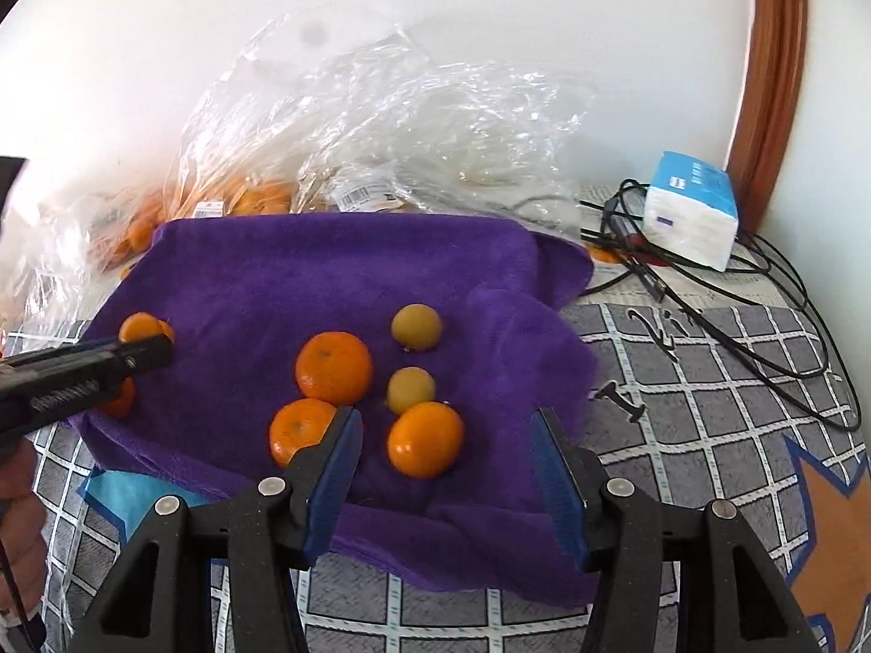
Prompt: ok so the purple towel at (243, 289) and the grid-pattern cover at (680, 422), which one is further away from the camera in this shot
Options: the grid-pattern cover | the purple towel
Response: the purple towel

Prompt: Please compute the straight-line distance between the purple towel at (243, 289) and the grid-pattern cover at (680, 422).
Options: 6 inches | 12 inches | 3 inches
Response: 12 inches

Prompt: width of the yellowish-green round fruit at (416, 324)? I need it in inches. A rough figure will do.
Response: 1 inch

